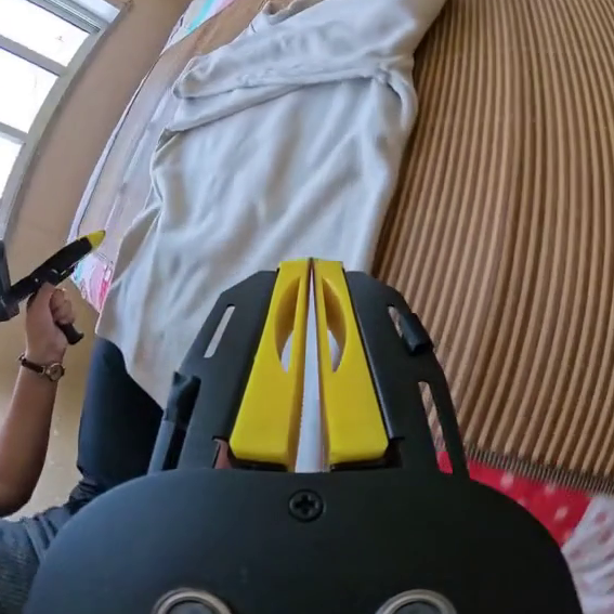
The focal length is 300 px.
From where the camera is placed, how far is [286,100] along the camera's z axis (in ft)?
0.98

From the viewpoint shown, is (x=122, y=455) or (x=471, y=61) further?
(x=122, y=455)

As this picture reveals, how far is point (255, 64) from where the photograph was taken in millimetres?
339

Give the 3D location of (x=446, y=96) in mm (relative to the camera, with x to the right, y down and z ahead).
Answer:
(121, -175, 201)

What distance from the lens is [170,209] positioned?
376 mm

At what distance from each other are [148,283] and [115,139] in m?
1.00

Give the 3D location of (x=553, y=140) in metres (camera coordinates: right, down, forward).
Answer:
(0.174, -0.110, 0.147)

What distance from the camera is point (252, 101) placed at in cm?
33.3

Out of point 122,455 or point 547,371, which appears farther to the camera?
point 122,455

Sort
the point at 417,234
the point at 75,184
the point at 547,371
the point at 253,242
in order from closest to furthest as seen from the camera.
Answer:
1. the point at 547,371
2. the point at 417,234
3. the point at 253,242
4. the point at 75,184

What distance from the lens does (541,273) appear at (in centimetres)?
14.9

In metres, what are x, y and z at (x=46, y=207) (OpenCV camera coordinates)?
(-1.444, -0.503, 1.233)

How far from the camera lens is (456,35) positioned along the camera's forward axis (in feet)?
0.65

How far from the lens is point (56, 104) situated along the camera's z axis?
1060 mm

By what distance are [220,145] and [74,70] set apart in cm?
178.3

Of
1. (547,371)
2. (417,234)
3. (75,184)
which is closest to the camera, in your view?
(547,371)

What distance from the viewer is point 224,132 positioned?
1.194ft

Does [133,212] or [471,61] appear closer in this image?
[471,61]

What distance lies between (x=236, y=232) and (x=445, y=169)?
20.7cm

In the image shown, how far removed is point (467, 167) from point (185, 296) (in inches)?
12.14

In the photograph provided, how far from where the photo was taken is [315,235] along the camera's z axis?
251 millimetres

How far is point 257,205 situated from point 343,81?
0.16 metres

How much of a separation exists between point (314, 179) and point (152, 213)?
310mm
